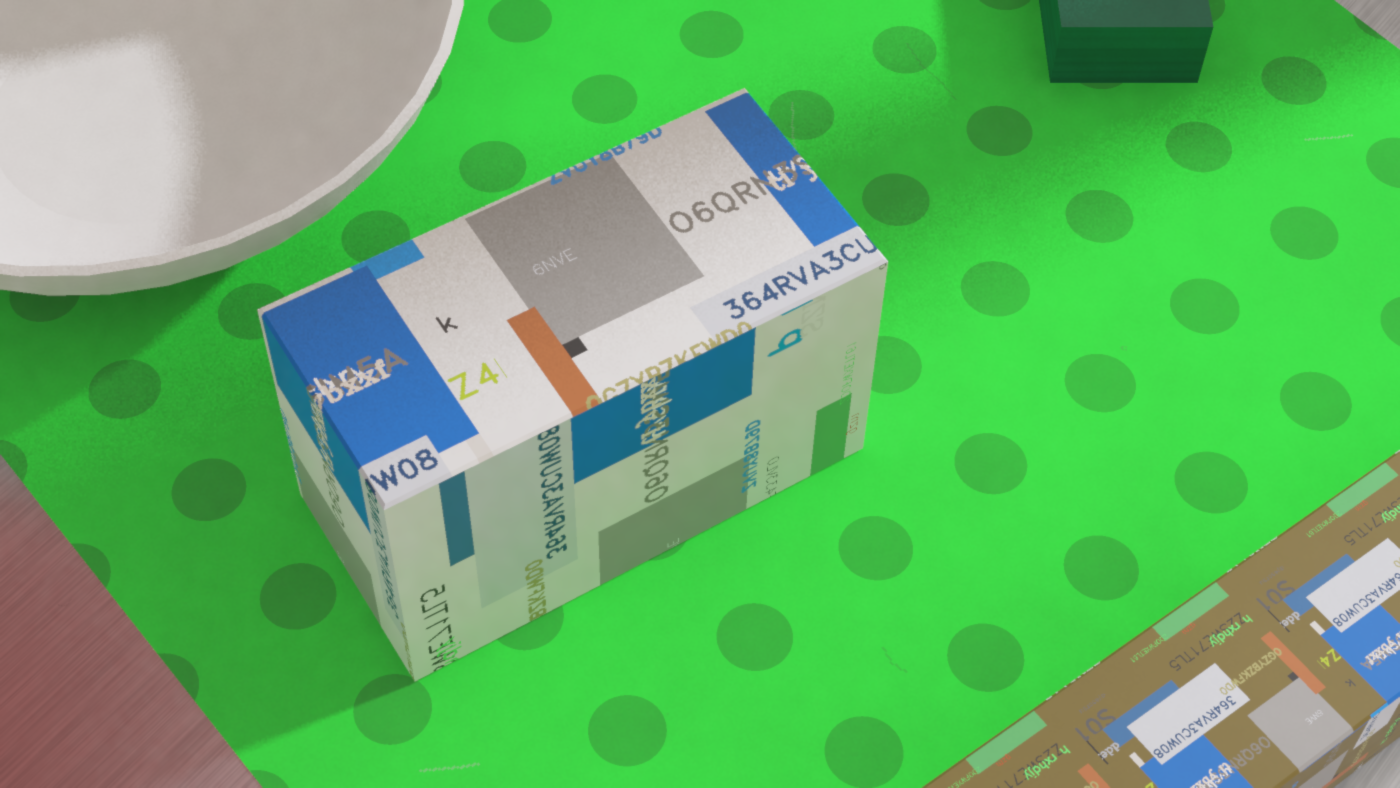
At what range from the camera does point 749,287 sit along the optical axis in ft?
1.704

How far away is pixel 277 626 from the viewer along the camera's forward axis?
0.558 m

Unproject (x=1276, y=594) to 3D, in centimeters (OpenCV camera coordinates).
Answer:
(12.9, 4.5, 52.4)

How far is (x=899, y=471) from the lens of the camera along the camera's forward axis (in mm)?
585

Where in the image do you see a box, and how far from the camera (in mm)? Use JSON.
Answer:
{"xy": [577, 376], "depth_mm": 505}

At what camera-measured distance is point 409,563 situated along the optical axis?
50.8 centimetres

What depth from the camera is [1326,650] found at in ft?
1.694

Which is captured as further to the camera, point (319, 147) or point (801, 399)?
point (319, 147)

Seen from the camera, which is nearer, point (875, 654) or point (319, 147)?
point (875, 654)

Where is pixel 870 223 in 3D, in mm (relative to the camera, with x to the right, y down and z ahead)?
(46, -46, 630)

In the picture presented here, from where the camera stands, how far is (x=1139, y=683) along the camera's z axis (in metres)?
0.511

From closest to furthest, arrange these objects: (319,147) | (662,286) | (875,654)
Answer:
(662,286)
(875,654)
(319,147)

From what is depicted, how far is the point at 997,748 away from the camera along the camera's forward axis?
1.646ft

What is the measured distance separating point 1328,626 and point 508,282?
197 millimetres

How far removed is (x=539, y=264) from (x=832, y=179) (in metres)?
0.140

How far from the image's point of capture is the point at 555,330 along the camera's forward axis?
51.2 centimetres

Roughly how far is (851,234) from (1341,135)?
192 millimetres

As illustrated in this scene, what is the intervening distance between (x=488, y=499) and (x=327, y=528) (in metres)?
0.073
